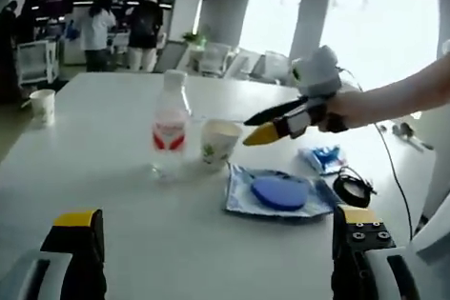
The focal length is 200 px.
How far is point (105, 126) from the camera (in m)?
0.448
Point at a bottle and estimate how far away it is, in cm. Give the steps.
Position in the image: (172, 113)
Opposite edges: (153, 122), (185, 127)
Apparent size = sqrt((185 - 153)^2 + (127 - 122)^2) = 32 px
Real size ≈ 4.6 cm
Depth = focal length * real size / apparent size = 200 * 4.6 / 32 = 28.7 cm
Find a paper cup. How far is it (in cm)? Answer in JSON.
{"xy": [43, 99], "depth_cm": 34.7}
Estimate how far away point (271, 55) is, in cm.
234.0
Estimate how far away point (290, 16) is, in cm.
306.6
